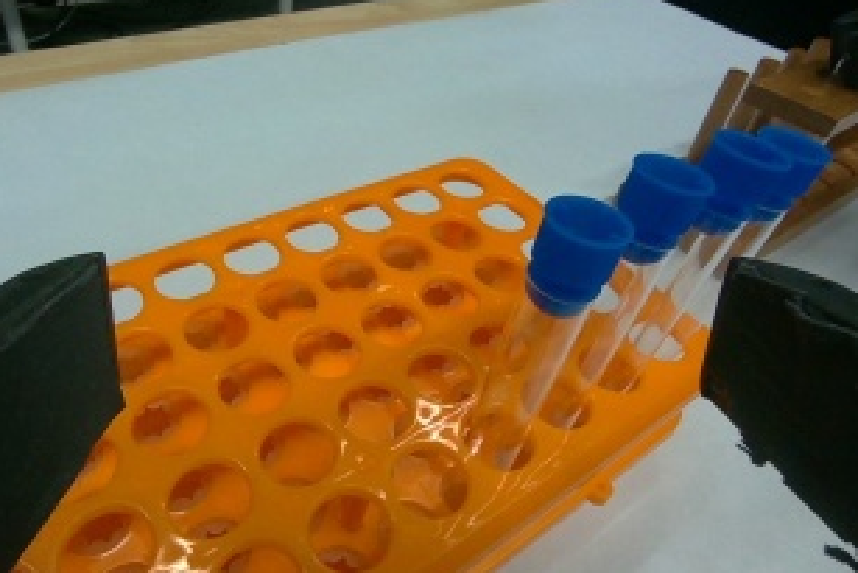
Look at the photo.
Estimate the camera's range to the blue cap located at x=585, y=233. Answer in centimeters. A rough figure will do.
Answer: 11 centimeters
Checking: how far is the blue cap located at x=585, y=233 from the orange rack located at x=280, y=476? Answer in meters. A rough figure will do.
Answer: 0.09 meters
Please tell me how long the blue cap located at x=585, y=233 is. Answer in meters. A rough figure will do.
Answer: 0.02 meters
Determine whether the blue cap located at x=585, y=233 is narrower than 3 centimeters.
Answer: Yes
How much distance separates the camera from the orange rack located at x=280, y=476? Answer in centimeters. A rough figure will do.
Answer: 14 centimeters
